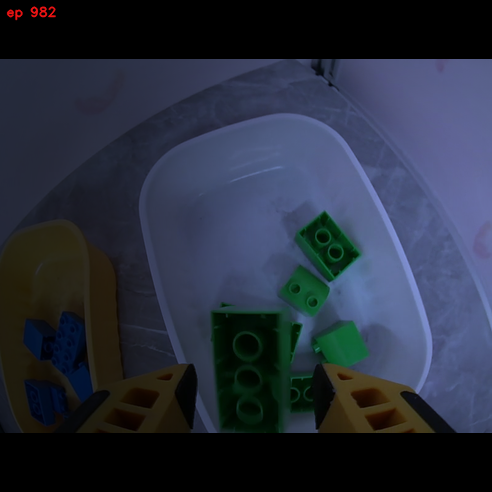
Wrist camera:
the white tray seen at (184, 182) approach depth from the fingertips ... 15.5 centimetres
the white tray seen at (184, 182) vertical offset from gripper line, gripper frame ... up: 3.7 centimetres
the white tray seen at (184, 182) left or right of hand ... left
